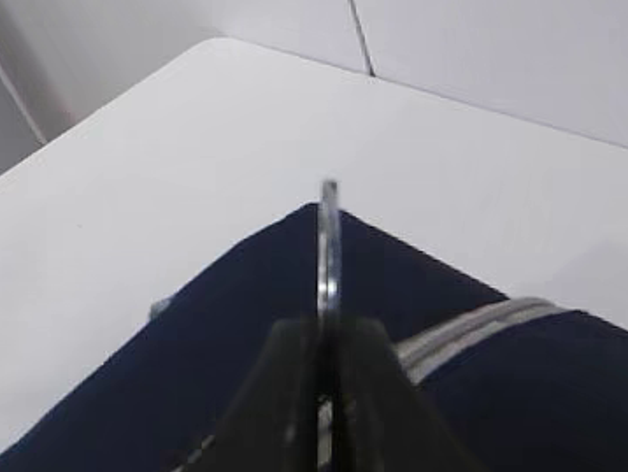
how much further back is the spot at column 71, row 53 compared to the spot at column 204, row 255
approx. 59.7cm
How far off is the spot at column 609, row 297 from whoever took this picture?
approx. 43.8cm
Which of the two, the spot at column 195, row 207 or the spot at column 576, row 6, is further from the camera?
the spot at column 195, row 207
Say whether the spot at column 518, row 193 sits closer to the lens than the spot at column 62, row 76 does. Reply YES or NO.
YES
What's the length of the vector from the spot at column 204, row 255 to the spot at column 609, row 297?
approx. 25.0cm
